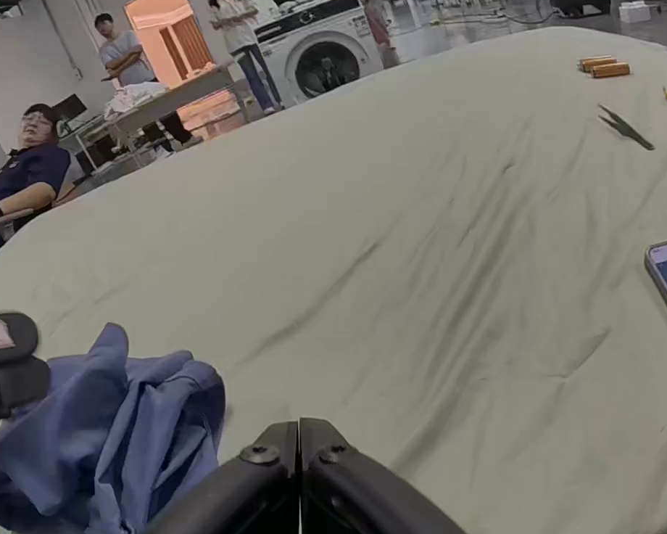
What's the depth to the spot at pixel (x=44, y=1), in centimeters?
476.2

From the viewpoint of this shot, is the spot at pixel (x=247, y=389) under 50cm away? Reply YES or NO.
YES.

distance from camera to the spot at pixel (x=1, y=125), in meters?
4.287

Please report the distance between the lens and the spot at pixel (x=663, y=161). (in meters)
0.339

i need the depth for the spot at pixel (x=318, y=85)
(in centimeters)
216.4

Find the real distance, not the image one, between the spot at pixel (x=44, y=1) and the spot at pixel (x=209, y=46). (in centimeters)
310.6

